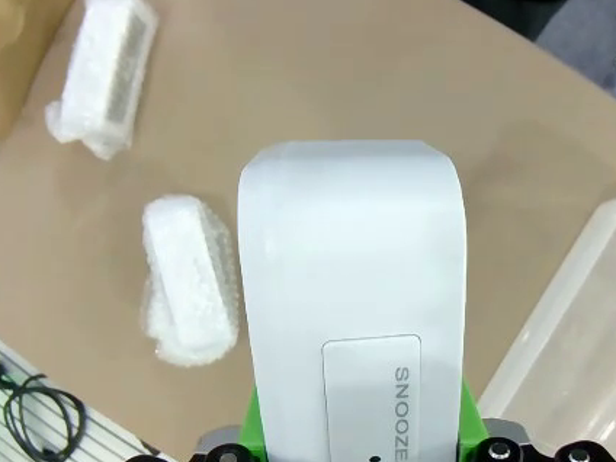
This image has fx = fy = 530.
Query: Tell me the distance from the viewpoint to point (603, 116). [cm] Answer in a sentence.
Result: The camera sees point (603, 116) at a depth of 49.6cm.
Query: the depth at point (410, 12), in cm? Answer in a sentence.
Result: The distance from the camera to point (410, 12) is 51.2cm.
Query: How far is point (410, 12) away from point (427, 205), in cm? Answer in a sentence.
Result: From point (410, 12) to point (427, 205) it is 47.2cm.
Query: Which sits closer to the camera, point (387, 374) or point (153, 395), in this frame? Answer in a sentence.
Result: Looking at point (387, 374) and point (153, 395), what sits nearer the lens is point (387, 374).
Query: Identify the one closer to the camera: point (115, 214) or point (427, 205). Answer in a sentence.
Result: Comparing point (115, 214) and point (427, 205), the smaller distance from the camera belongs to point (427, 205).
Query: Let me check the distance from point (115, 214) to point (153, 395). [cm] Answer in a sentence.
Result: distance from point (115, 214) to point (153, 395) is roughly 20.6cm
